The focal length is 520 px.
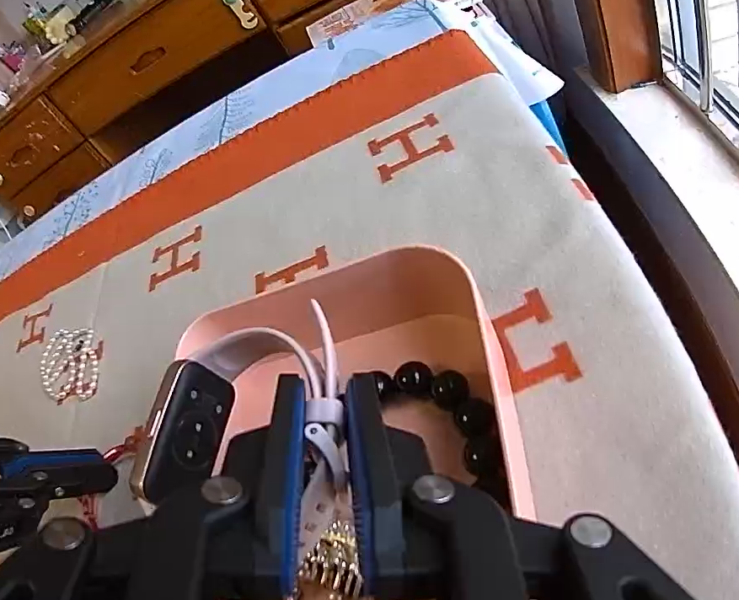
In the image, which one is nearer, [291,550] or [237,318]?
[291,550]

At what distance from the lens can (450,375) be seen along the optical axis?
18.7cm

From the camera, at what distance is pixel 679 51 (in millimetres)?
633

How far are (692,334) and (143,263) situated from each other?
28.83 inches

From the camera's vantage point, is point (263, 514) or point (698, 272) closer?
point (263, 514)

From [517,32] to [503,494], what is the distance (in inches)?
38.06

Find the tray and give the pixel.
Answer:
[477, 314]

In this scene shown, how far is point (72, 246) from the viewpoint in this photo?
43.2 centimetres

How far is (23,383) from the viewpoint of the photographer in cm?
34.3

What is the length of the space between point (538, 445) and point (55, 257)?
464 millimetres

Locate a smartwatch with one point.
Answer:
(190, 436)

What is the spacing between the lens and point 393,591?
0.07 m

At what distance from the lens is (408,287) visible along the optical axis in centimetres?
20.5

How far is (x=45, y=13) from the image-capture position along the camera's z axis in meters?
1.12

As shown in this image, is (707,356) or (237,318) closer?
(237,318)

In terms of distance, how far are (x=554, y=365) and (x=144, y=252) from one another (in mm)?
302

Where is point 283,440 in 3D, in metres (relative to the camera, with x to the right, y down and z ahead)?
(-0.016, 0.027, 0.094)

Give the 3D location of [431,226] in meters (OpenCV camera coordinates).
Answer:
(0.031, -0.036, 0.251)

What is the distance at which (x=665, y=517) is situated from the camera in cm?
13.7
